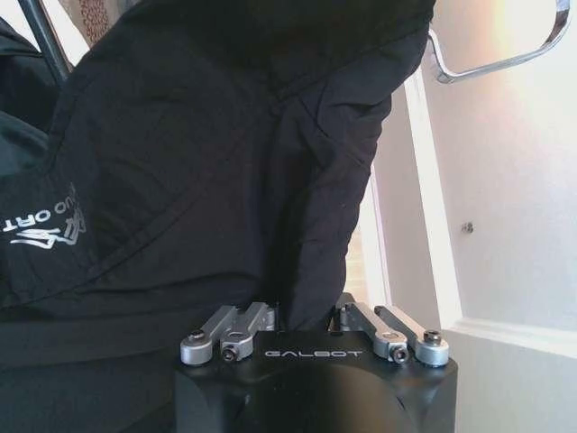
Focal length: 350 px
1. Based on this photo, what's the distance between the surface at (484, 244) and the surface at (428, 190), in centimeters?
About 68.0 cm.
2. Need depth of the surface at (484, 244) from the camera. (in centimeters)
237.5 cm.
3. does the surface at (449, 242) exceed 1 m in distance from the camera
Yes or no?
yes
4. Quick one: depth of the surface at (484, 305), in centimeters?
240.9 cm, roughly.
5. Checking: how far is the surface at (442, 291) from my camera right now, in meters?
The camera is 2.758 m from the surface at (442, 291).
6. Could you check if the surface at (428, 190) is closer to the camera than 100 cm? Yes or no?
no
